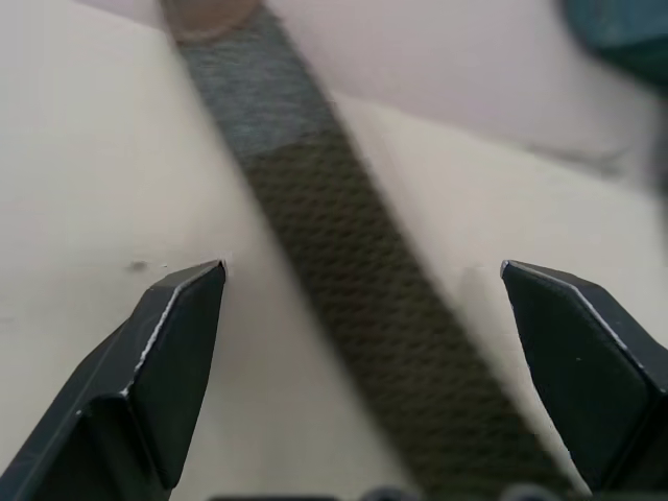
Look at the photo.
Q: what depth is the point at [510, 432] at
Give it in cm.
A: 9.2 cm
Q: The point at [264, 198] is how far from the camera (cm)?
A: 11.3 cm
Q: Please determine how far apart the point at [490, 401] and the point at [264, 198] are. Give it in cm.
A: 7.5 cm
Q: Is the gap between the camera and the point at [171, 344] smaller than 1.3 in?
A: No
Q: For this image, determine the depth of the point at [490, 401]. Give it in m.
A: 0.094 m
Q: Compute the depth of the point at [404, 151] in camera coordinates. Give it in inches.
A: 5.1 in
